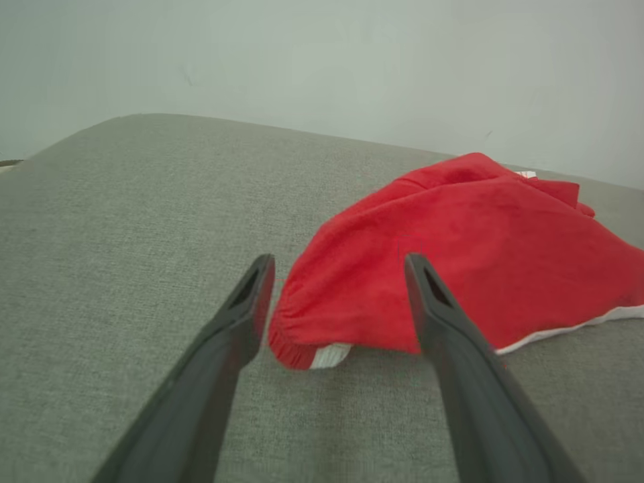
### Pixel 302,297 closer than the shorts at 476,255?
yes

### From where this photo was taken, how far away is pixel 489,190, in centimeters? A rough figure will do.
20

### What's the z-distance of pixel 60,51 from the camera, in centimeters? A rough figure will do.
53

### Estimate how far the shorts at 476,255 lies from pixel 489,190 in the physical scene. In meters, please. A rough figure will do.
0.05

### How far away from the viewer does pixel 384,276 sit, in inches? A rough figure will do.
6

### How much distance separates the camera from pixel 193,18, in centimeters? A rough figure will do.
49

